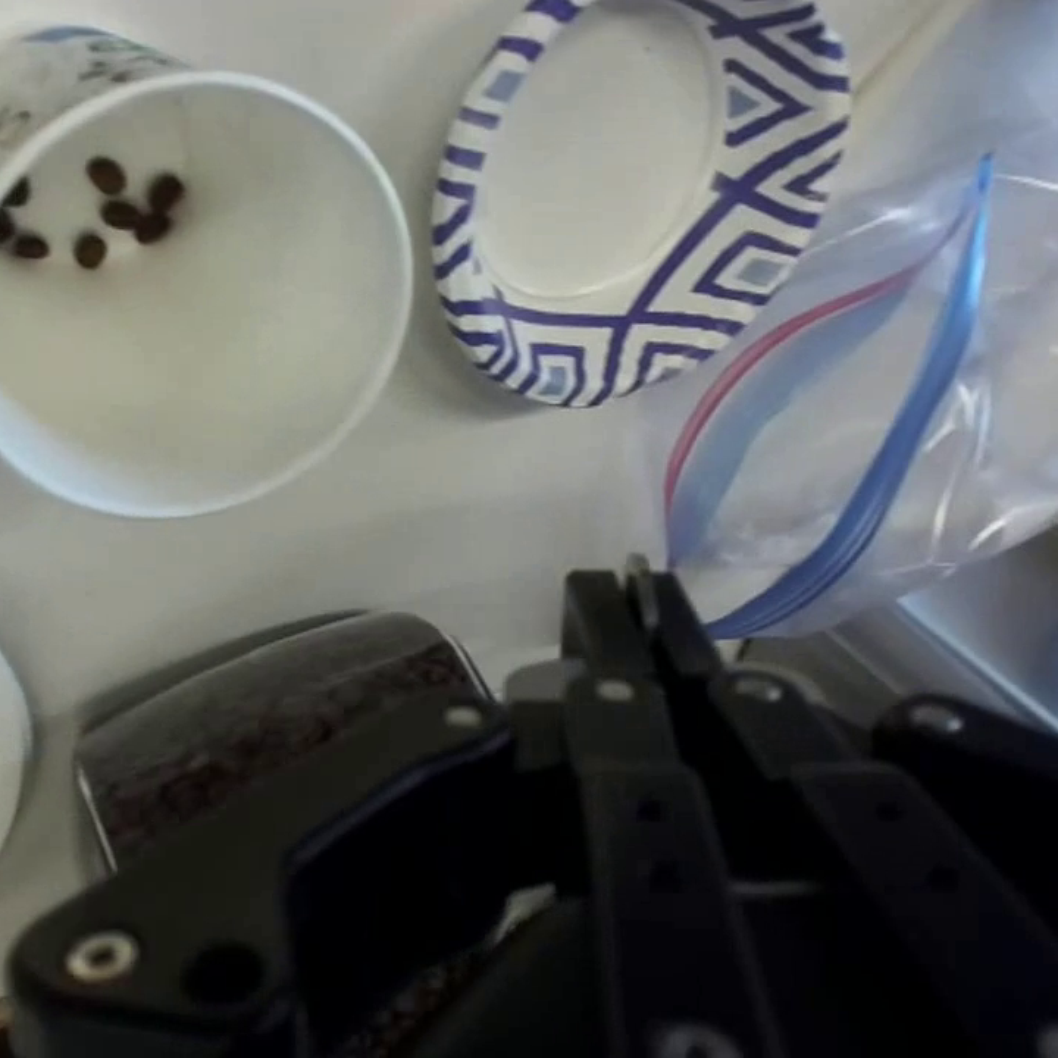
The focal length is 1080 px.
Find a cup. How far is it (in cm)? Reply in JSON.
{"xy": [169, 372], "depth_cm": 26.1}
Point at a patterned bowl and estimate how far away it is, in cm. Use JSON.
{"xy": [573, 343], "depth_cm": 37.5}
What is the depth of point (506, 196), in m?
0.348
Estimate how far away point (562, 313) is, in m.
0.381
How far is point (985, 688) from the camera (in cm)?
49.5
